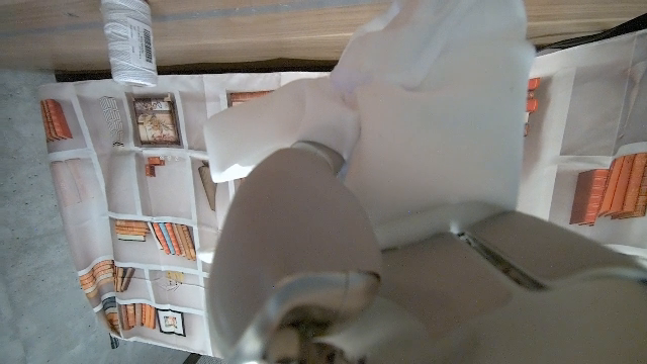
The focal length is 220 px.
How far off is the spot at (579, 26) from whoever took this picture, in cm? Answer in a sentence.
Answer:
The spot at (579, 26) appears at a camera distance of 34.2 centimetres.
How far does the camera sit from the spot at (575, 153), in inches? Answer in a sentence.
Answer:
The spot at (575, 153) is at a depth of 16.7 inches.
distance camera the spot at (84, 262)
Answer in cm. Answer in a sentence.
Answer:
Measured from the camera, the spot at (84, 262) is 76.6 centimetres away.
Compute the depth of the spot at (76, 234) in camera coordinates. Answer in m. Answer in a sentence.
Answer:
Looking through the camera, the spot at (76, 234) is about 0.739 metres away.
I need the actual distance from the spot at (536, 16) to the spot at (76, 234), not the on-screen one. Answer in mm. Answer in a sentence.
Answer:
The Euclidean distance from the spot at (536, 16) to the spot at (76, 234) measures 1246 millimetres.
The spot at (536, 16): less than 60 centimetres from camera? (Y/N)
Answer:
Y
